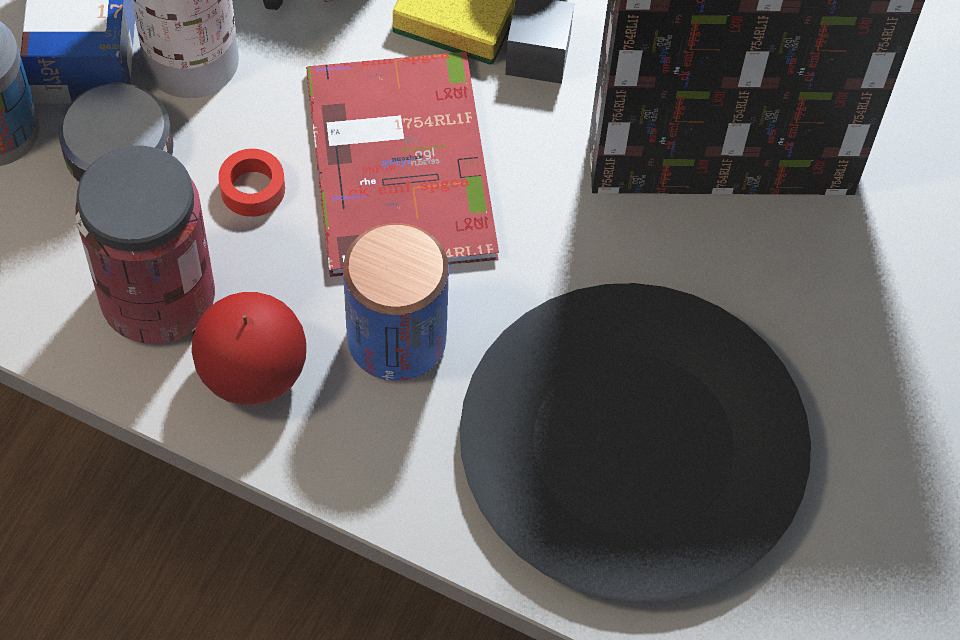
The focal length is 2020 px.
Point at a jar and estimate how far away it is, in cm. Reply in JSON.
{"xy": [145, 243], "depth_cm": 137.1}
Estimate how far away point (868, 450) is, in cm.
147.1
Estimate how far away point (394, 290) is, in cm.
139.7
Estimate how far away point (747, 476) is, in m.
1.45
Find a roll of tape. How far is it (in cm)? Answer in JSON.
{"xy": [246, 165], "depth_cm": 156.1}
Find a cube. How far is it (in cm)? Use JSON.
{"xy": [539, 39], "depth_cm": 158.3}
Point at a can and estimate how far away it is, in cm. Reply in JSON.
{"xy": [111, 124], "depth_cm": 154.5}
